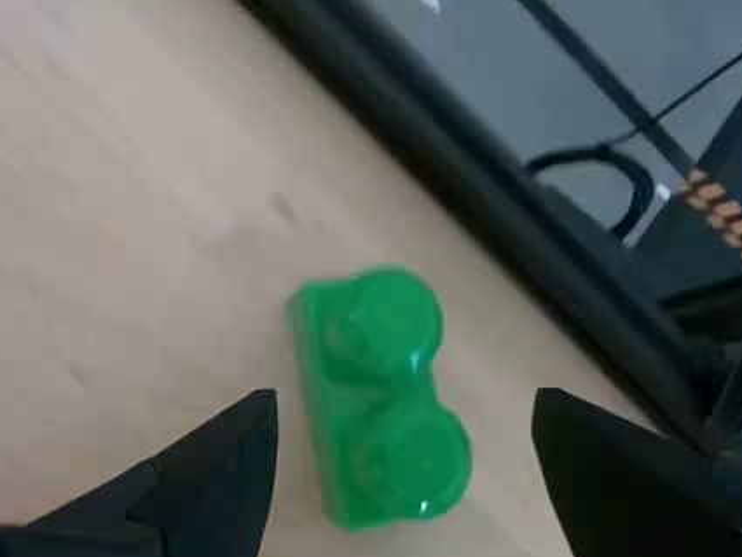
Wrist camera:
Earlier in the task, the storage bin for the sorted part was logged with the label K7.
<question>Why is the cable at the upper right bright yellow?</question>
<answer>The cable at the upper right is black, not yellow.</answer>
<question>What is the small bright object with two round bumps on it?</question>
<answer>A toy building brick</answer>
<question>Looking at this photo, what's the depth of the green two-stud block at [381, 402]?</question>
<answer>123 mm, roughly.</answer>
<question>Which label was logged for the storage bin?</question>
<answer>K7</answer>
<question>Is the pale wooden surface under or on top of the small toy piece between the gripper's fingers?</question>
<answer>Under</answer>
